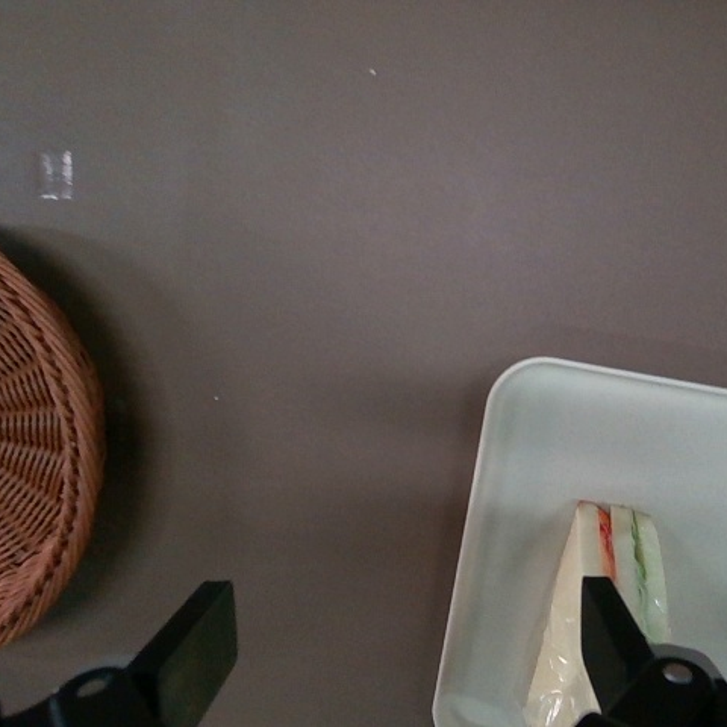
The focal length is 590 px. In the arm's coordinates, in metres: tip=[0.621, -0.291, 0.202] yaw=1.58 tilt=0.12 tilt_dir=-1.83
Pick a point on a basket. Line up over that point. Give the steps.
Basket: at (21, 453)
Spot straight below the gripper: (463, 413)
Offset right in the image ≈ -0.287 m
Offset up in the image ≈ -0.027 m
Image right, in the arm's axes = (cos(yaw), sin(yaw)) = (cos(1.58), sin(1.58)) = (-0.009, 1.000)
Image up, in the arm's axes = (-sin(yaw), cos(yaw)) = (-1.000, -0.009)
Move = offset right × image right + offset up × image up = -0.287 × (-0.009, 1.000) + (-0.027) × (-1.000, -0.009) = (0.030, -0.287) m
Goal = tip + move = (0.621, -0.291) + (0.030, -0.287) = (0.651, -0.578) m
Distance to move = √(0.030² + (-0.287)²) = 0.289 m
Lined up already (within 0.02 m)? 0.289 ≥ 0.02, so no
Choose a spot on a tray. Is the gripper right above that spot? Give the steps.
Tray: at (717, 453)
Spot straight below the gripper: (463, 413)
Offset right in the image ≈ 0.150 m
Offset up in the image ≈ -0.020 m
Image right, in the arm's axes = (cos(yaw), sin(yaw)) = (cos(1.58), sin(1.58)) = (-0.009, 1.000)
Image up, in the arm's axes = (-sin(yaw), cos(yaw)) = (-1.000, -0.009)
Move = offset right × image right + offset up × image up = 0.150 × (-0.009, 1.000) + (-0.020) × (-1.000, -0.009) = (0.019, 0.150) m
Goal = tip + move = (0.621, -0.291) + (0.019, 0.150) = (0.640, -0.141) m
Distance to move = √(0.019² + 0.150²) = 0.151 m
Lined up (within 0.02 m)? 0.151 ≥ 0.02, so no
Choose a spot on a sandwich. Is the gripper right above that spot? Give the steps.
Sandwich: at (564, 621)
Spot straight below the gripper: (463, 413)
Offset right in the image ≈ 0.061 m
Offset up in the image ≈ -0.119 m
Image right, in the arm's axes = (cos(yaw), sin(yaw)) = (cos(1.58), sin(1.58)) = (-0.009, 1.000)
Image up, in the arm's axes = (-sin(yaw), cos(yaw)) = (-1.000, -0.009)
Move = offset right × image right + offset up × image up = 0.061 × (-0.009, 1.000) + (-0.119) × (-1.000, -0.009) = (0.118, 0.062) m
Goal = tip + move = (0.621, -0.291) + (0.118, 0.062) = (0.739, -0.229) m
Distance to move = √(0.118² + 0.062²) = 0.133 m
Lined up (within 0.02 m)? 0.133 ≥ 0.02, so no
